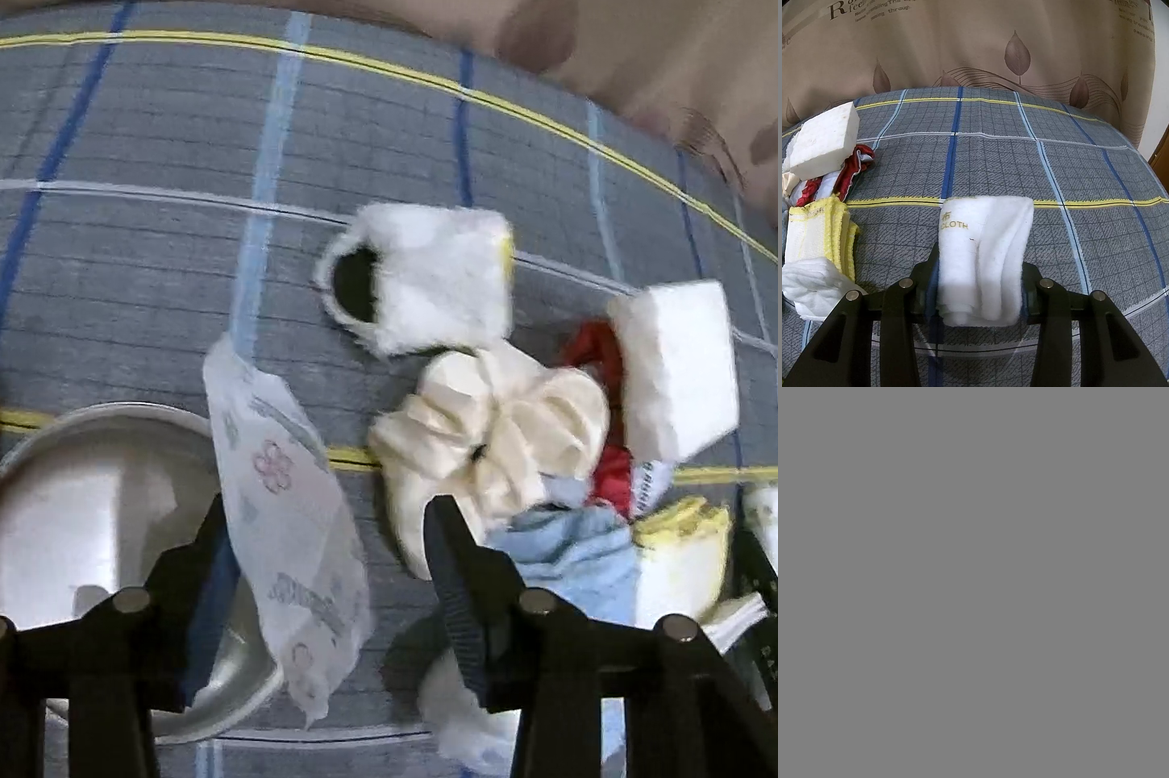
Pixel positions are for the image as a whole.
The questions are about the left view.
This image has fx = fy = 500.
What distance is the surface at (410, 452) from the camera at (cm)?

Around 17.7 centimetres.

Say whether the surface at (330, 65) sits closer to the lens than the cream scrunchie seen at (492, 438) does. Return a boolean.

false

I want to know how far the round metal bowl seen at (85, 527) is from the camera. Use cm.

Its depth is about 11.3 centimetres.

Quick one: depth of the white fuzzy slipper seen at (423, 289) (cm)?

The camera is 18.1 centimetres from the white fuzzy slipper seen at (423, 289).

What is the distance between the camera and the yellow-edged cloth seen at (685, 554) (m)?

It's roughly 0.197 metres from the lens.

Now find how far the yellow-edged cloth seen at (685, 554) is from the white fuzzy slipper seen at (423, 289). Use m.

Estimated: 0.176 metres.

